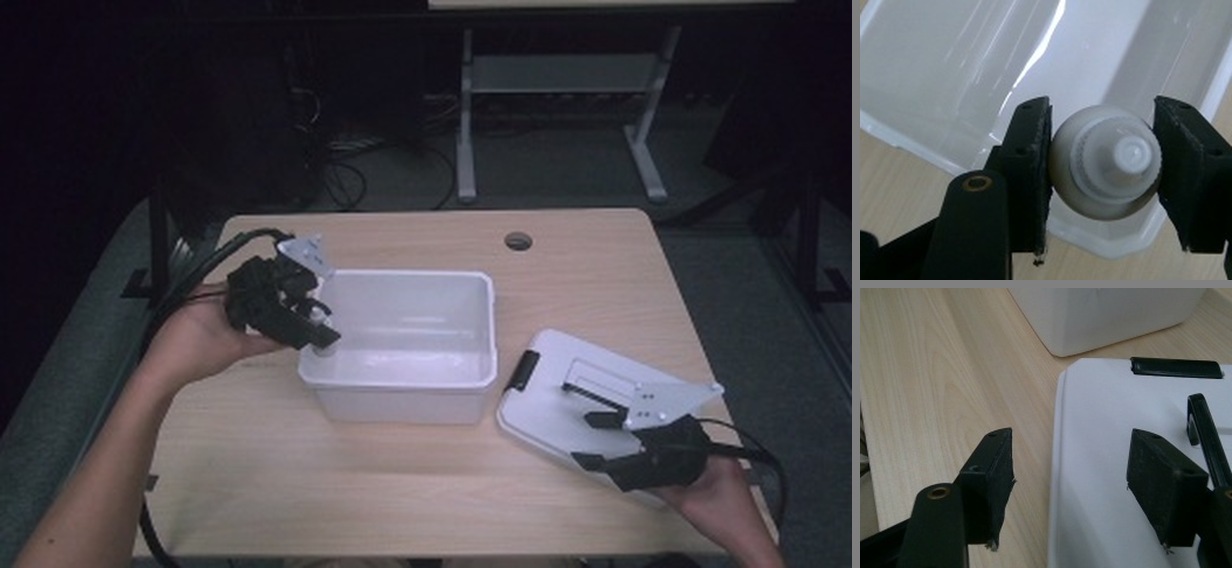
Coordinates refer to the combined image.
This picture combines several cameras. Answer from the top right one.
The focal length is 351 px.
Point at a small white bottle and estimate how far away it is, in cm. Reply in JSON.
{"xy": [1105, 161], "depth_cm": 7.9}
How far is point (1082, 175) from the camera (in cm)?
8.3
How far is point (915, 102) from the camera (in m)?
0.252
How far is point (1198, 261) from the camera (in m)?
0.265
